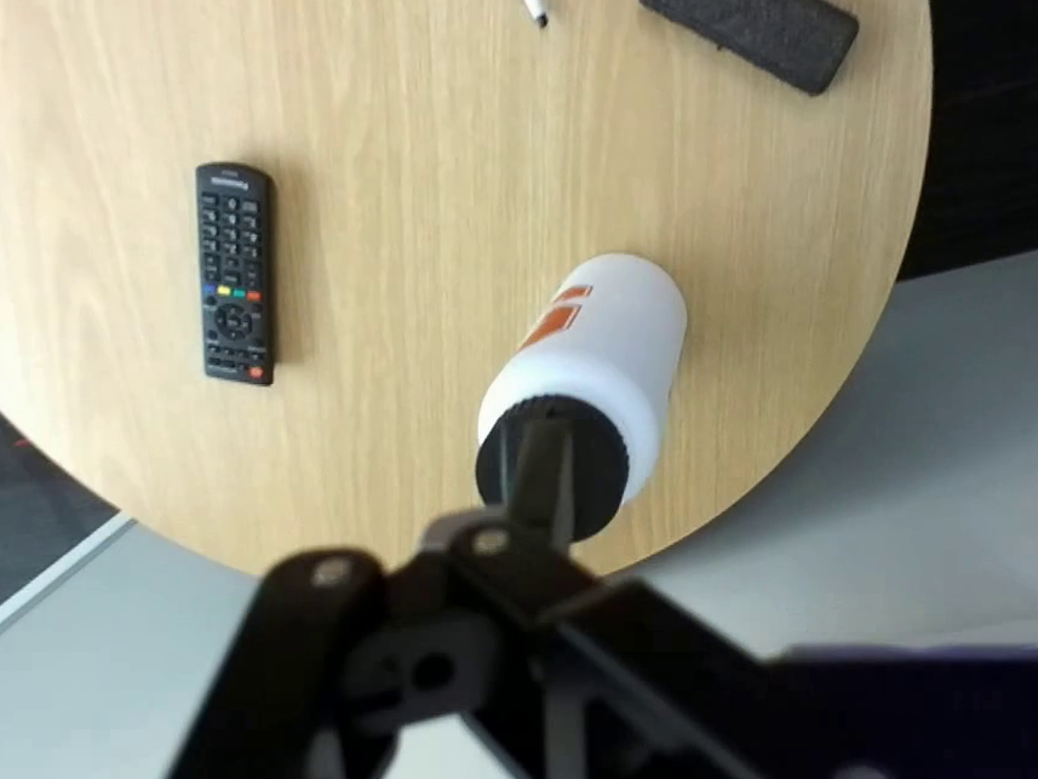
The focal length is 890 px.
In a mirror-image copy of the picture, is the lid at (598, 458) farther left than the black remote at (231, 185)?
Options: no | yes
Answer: yes
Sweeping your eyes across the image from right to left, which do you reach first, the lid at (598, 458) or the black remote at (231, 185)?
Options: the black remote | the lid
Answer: the lid
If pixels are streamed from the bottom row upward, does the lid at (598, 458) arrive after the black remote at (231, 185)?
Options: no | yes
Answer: no
